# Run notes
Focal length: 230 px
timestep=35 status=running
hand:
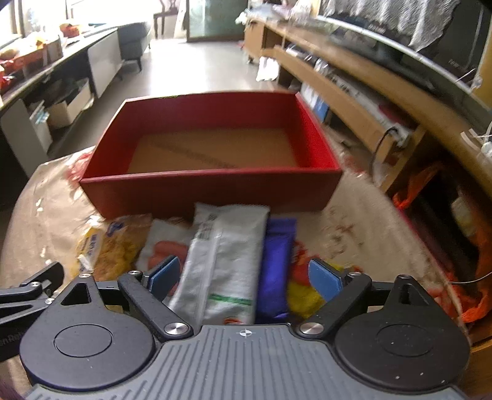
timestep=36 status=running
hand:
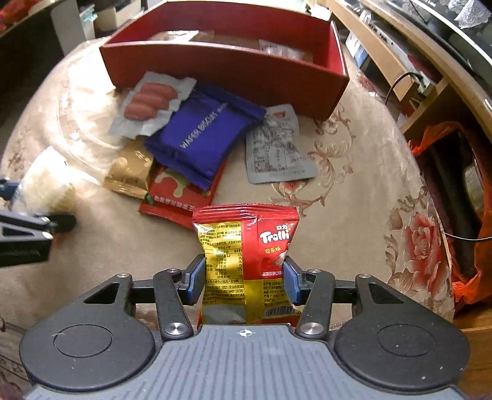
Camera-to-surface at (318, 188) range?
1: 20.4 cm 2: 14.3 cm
1: 20.4 cm
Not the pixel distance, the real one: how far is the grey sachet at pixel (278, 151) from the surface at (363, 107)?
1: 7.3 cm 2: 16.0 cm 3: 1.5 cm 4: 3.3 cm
2: 16.0 cm
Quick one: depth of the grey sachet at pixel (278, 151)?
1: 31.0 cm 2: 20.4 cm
2: 20.4 cm
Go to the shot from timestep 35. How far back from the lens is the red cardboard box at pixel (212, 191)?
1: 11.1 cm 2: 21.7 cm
2: 21.7 cm
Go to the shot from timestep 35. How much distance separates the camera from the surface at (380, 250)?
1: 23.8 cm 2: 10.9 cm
1: 23.8 cm
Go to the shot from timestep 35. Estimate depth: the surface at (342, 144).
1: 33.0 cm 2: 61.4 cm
2: 61.4 cm
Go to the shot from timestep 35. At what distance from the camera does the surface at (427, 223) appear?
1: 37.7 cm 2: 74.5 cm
1: 37.7 cm
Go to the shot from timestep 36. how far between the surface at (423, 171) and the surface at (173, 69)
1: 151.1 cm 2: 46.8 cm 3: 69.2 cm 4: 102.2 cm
2: 46.8 cm
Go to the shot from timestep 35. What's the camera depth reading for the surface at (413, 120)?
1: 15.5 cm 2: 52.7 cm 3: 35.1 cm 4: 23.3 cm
3: 35.1 cm
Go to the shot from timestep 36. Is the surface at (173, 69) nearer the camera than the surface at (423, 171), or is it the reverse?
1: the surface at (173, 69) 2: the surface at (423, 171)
1: the surface at (173, 69)
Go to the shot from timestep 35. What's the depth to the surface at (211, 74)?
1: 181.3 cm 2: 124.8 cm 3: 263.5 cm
2: 124.8 cm
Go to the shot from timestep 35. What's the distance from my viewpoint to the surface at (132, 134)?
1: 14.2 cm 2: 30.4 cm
2: 30.4 cm
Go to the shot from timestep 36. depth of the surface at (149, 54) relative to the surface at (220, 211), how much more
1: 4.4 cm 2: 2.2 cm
1: 4.4 cm
